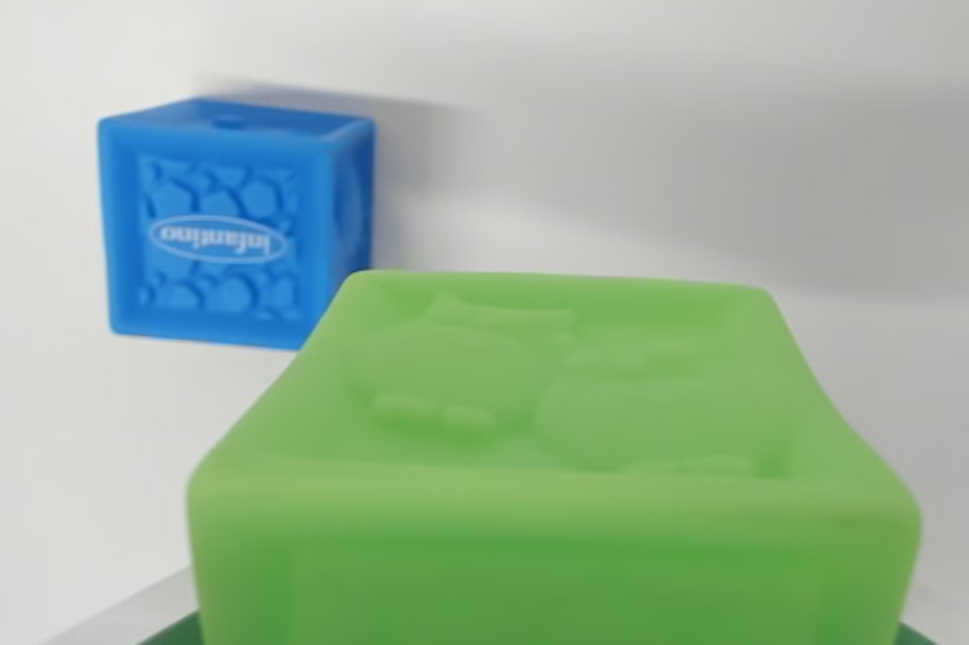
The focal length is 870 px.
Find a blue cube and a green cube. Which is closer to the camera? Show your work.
Blue cube: at (238, 202), depth ≈ 20.6 cm
Green cube: at (618, 564), depth ≈ 7.0 cm
Depths: 7.0 < 20.6
Closer: green cube
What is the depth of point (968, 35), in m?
0.244
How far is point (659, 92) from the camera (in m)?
0.248
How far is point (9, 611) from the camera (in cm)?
29.8
